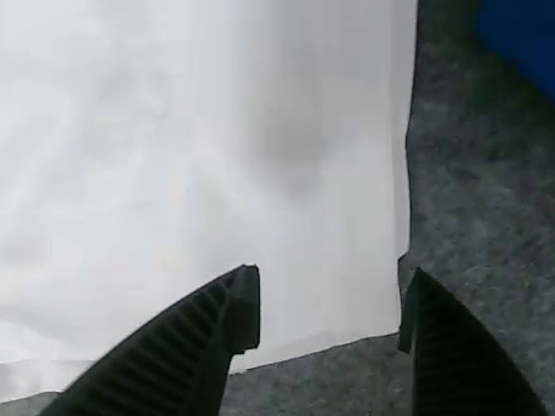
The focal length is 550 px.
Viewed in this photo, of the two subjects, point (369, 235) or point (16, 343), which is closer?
point (369, 235)

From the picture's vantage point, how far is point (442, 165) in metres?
0.148

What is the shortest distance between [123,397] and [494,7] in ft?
0.352

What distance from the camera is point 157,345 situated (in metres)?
0.102

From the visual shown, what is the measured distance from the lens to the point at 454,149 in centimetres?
14.6

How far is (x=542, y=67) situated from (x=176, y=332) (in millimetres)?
96

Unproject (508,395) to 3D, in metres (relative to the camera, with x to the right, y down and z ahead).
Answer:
(0.037, 0.030, 0.087)

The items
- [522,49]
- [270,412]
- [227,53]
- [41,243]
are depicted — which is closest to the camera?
[522,49]

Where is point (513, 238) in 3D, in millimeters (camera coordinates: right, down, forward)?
(67, 9, 155)

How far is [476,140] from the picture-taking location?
0.145 m

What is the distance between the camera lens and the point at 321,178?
15.1 centimetres

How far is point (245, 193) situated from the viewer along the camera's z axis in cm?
15.5

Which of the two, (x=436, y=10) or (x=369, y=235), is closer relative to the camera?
(x=436, y=10)

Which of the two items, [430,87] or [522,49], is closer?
[522,49]

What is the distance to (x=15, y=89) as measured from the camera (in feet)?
0.483

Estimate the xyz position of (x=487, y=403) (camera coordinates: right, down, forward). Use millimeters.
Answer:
(33, 31, 86)

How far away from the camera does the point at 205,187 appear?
155 millimetres

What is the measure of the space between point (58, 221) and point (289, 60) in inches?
3.23

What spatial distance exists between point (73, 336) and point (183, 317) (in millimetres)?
85

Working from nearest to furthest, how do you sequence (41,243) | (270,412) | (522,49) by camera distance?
(522,49) → (41,243) → (270,412)

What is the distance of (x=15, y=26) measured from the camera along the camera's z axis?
14.1cm

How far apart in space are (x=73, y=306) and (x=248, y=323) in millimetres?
77

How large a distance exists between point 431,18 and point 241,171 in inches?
2.50
